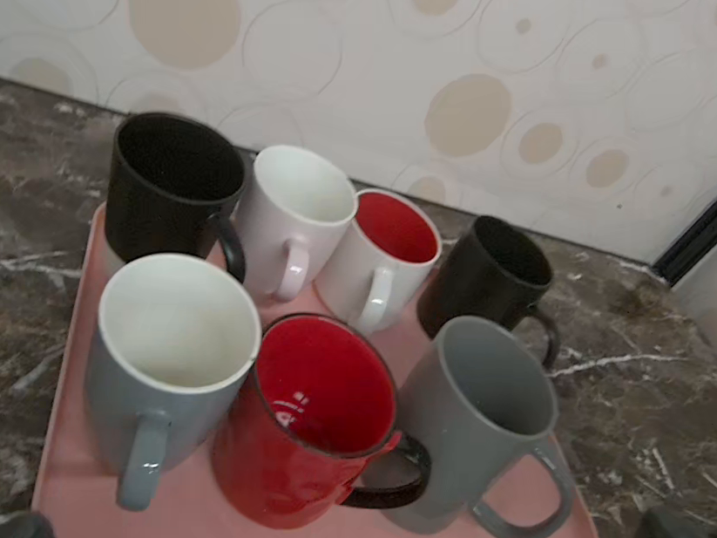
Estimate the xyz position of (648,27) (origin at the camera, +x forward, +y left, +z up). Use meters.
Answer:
(0.641, -0.322, 0.254)

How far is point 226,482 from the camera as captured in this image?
344 mm

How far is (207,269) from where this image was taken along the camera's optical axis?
32.1 centimetres

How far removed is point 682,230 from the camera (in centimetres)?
88.5

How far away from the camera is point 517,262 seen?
537mm

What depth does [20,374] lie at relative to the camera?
34.5 cm

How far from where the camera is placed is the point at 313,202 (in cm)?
45.4

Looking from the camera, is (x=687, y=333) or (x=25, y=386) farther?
(x=687, y=333)

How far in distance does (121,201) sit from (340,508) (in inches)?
8.98

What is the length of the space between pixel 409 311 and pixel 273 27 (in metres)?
0.29

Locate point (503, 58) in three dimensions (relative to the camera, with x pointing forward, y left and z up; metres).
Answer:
(0.639, -0.161, 0.220)

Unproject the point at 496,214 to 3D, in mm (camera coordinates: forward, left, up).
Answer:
(792, -184, 72)

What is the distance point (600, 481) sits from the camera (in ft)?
1.70

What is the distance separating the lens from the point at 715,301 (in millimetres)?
863

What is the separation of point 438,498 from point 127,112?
45.8 cm

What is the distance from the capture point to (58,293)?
1.285 feet

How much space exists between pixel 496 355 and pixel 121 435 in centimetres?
23.1

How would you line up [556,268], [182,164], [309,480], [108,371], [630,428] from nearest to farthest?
[108,371]
[309,480]
[182,164]
[630,428]
[556,268]

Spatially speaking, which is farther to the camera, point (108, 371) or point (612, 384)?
point (612, 384)

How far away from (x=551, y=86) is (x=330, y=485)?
52.6cm

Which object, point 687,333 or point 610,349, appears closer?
point 610,349

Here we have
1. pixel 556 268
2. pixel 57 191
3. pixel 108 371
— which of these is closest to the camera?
pixel 108 371

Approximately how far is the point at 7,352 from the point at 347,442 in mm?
212
